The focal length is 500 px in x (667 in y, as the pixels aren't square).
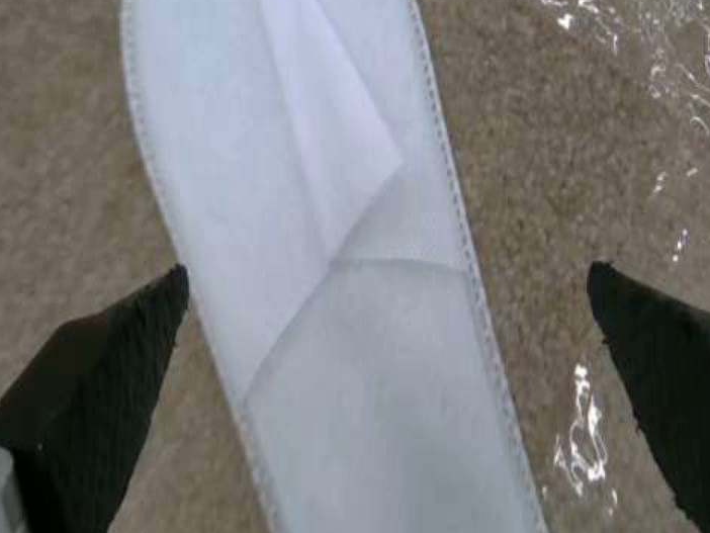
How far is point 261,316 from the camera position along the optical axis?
17.5 cm

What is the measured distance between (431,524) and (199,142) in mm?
131

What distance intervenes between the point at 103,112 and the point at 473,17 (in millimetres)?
145

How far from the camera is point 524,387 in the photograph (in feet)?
0.556

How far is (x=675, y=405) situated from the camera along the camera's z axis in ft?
0.306

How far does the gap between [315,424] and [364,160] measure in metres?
0.072

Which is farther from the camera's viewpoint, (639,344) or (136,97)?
(136,97)

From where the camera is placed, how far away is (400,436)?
165mm

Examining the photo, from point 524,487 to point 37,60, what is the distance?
0.220 meters

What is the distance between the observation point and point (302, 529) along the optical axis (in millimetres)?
164

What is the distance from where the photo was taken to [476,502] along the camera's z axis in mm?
161

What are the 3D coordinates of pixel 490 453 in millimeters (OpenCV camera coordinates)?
(45, 47, 163)

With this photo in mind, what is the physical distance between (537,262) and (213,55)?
13.2 cm

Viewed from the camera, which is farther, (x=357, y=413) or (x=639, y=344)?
(x=357, y=413)

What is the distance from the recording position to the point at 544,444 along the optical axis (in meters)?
0.166

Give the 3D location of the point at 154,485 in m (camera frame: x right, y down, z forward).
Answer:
(-0.071, 0.058, 0.172)

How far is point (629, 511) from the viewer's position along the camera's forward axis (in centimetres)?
16.2

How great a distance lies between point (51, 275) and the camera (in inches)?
7.29

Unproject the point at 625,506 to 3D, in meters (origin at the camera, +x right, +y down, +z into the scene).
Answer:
(0.090, 0.060, 0.162)

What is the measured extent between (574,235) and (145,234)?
0.157m

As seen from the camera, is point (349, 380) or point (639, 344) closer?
point (639, 344)
